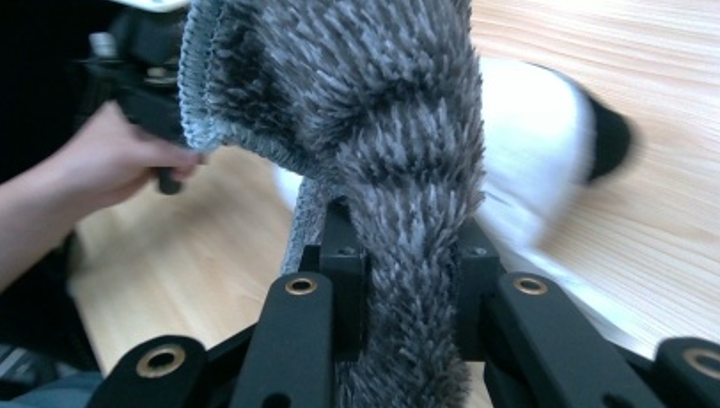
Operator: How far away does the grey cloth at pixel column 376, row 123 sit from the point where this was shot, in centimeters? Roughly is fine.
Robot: ~8 cm
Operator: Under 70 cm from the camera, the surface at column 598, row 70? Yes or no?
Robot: yes
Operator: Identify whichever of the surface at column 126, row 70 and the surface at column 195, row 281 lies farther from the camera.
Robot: the surface at column 195, row 281
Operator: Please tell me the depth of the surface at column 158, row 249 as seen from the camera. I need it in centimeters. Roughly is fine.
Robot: ~38 cm
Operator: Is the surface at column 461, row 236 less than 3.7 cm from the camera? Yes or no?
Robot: no
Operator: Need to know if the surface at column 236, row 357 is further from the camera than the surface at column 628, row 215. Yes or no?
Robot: no
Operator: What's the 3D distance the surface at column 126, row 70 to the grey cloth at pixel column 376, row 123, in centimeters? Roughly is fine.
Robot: ~24 cm
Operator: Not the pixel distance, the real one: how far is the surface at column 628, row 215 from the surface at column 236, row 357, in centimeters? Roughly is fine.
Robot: ~26 cm
